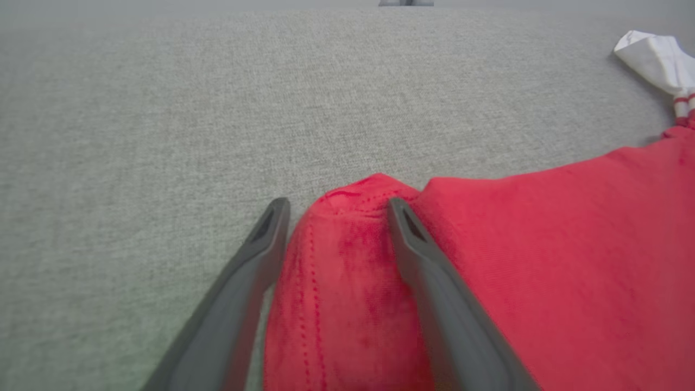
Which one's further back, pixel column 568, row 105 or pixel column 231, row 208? Pixel column 568, row 105
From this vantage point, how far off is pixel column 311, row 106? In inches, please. 5.1 inches
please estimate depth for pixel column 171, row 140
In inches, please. 4.4 inches
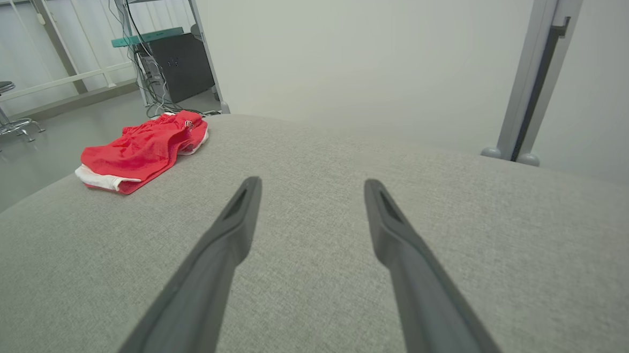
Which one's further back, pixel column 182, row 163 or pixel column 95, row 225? Pixel column 182, row 163
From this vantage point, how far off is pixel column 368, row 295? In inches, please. 7.2 inches
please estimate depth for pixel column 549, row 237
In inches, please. 8.1 inches
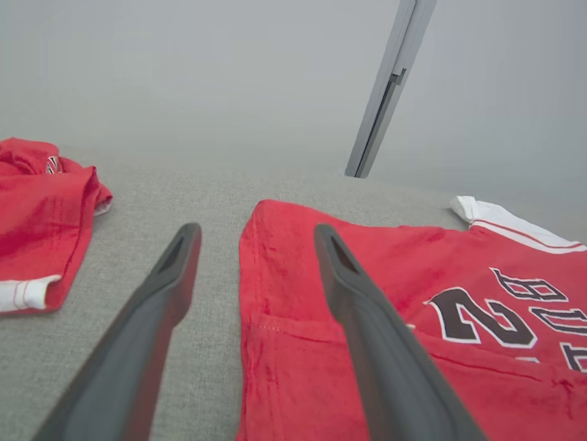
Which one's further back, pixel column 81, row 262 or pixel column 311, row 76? Pixel column 311, row 76
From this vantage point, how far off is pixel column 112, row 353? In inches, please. 2.3 inches
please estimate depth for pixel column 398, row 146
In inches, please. 29.6 inches
